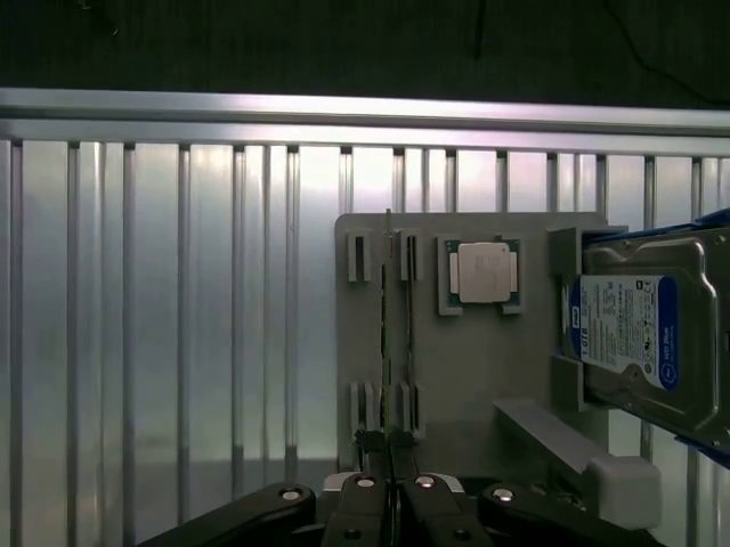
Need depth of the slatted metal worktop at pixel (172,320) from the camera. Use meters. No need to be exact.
0.33 meters
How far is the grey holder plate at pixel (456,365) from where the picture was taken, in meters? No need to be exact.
0.33 meters
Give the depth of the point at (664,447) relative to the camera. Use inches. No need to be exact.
14 inches
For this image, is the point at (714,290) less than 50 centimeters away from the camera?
yes
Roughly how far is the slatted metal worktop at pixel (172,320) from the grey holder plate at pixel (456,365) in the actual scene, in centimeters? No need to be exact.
21 centimeters
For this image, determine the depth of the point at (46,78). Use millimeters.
1139 millimeters
